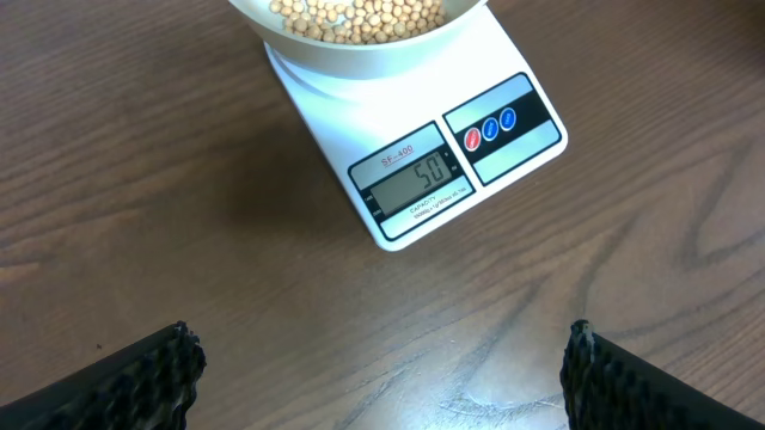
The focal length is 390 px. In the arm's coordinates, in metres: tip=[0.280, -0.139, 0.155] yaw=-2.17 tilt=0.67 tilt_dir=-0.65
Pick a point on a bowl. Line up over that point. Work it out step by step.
Bowl: at (357, 35)
Spot straight below the gripper: (373, 319)
Gap right in the image ≈ -0.013 m
Gap up in the image ≈ 0.169 m
Image right, in the arm's axes = (cos(yaw), sin(yaw)) = (cos(-2.17), sin(-2.17)) = (-0.564, -0.826)
Image up, in the arm's axes = (-sin(yaw), cos(yaw)) = (0.826, -0.564)
Move = gap right · image right + gap up · image up = -0.013 · (-0.564, -0.826) + 0.169 · (0.826, -0.564) = (0.147, -0.085) m
Target = tip + move = (0.280, -0.139) + (0.147, -0.085) = (0.427, -0.224) m
Length of the move = √(0.147² + (-0.085)²) = 0.170 m
Lined up before the move (within 0.02 m)? 0.170 ≥ 0.02, so no
